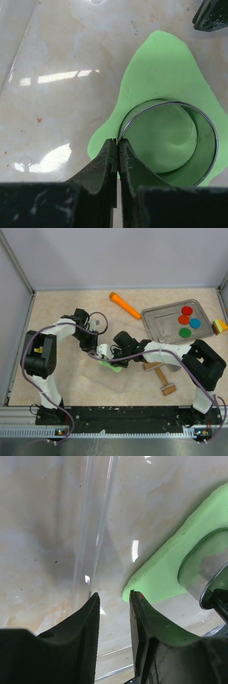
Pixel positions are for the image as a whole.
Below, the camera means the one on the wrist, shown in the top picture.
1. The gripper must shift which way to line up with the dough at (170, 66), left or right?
Right
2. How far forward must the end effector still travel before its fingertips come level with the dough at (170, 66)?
51 mm
